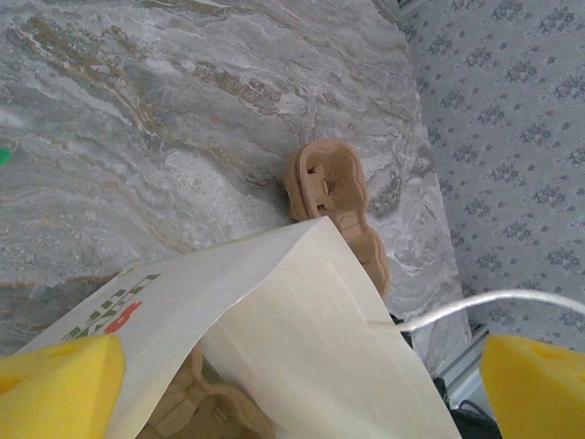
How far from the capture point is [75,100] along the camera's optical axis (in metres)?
0.33

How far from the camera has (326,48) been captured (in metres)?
0.56

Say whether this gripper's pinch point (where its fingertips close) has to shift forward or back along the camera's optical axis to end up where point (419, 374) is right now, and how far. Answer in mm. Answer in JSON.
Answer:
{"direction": "forward", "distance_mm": 79}

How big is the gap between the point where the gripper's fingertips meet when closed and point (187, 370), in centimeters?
24.5

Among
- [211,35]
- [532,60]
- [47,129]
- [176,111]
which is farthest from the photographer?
[532,60]

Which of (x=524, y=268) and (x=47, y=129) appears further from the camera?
(x=524, y=268)

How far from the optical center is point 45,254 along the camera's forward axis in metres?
0.29

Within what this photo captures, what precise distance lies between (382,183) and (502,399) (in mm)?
534

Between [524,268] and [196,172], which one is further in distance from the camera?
[524,268]

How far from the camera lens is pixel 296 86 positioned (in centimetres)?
50.6

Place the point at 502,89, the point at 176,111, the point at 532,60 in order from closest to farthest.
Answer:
the point at 176,111 < the point at 532,60 < the point at 502,89

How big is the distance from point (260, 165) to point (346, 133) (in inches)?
7.10

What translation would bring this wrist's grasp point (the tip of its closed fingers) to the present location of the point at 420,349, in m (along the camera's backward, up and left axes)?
(-0.512, -0.185, -0.207)

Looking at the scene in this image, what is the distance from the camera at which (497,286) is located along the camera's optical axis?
740mm

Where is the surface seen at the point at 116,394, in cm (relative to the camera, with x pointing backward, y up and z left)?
(-9.1, -4.5, 4.7)

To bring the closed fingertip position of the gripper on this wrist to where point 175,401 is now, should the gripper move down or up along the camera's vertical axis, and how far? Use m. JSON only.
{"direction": "down", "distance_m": 0.116}

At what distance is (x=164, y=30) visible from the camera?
390 mm

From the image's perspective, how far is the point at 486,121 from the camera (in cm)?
70.4

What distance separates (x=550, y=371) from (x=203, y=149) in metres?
0.38

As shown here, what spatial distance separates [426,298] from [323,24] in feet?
1.62

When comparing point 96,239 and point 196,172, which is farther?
point 196,172

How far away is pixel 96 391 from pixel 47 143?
11.85 inches

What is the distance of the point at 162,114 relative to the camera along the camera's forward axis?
1.233 feet

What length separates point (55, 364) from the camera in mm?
73

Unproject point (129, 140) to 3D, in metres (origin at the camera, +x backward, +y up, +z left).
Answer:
(-0.351, 0.078, 0.165)

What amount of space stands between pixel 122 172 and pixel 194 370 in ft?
0.64

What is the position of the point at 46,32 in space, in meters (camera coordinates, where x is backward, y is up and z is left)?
(-0.318, 0.168, 0.225)
